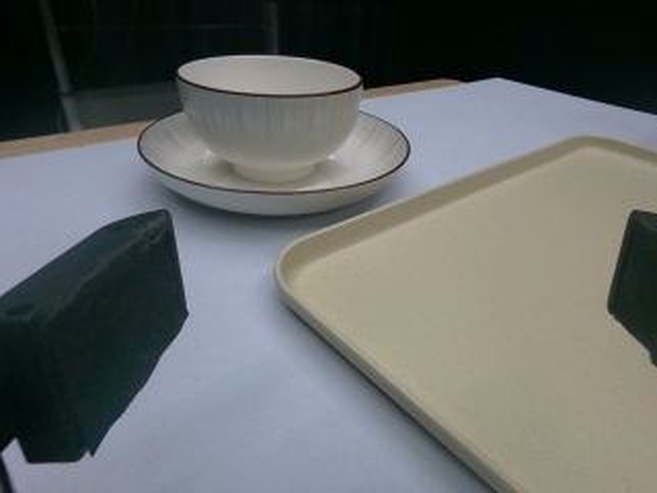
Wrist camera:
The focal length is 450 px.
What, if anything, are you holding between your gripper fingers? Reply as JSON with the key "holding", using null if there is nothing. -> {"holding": null}
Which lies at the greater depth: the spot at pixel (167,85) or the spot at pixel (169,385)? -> The spot at pixel (167,85).
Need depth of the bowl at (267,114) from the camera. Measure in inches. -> About 9.7 inches.
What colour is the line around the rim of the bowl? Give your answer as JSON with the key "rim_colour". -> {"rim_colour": "dark brown"}
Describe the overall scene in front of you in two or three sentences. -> A bowl sits on a matching saucer on a table with a pale, smooth covering, and a flat tray with rounded corners and a raised edge lies to the right. Two dark gripper fingers reach in from the left and right sides of the view. The background beyond the table is mostly dark.
